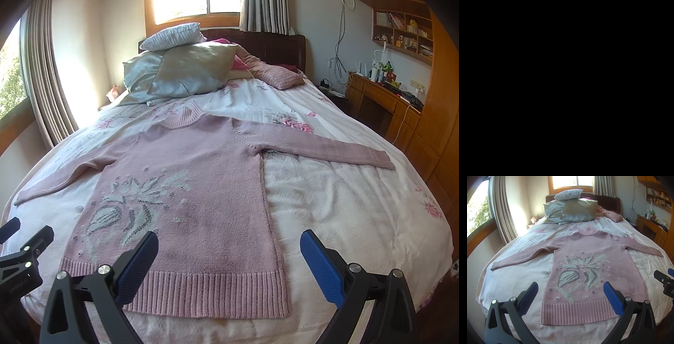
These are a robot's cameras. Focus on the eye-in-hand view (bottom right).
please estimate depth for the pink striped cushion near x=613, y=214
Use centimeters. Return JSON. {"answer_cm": 98.3}
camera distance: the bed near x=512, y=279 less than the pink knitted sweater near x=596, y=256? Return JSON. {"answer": true}
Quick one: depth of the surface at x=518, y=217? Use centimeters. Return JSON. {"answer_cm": 117.0}
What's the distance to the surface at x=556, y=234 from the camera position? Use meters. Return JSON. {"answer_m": 0.617}
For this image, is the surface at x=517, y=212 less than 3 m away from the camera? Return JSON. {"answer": true}
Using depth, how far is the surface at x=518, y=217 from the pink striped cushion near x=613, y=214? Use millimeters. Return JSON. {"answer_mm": 1756}
